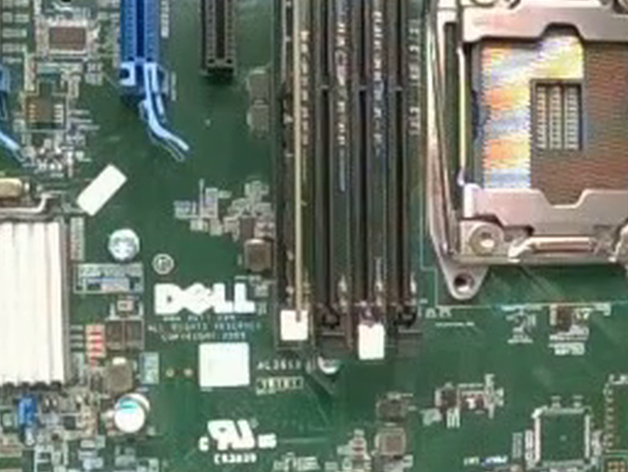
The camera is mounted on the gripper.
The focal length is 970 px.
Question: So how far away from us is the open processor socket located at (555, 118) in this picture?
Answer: 27 cm

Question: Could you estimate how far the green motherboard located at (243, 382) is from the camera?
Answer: 27 cm

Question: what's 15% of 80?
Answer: 15% of 80 is 12.

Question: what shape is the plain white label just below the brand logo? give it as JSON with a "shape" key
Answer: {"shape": "square"}

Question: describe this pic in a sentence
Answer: A close-up from above of a green Dell motherboard, with a CPU socket at the right, memory slots in the middle and a silver finned heatsink at the left edge.

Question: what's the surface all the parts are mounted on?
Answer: They're mounted on a green printed circuit board.

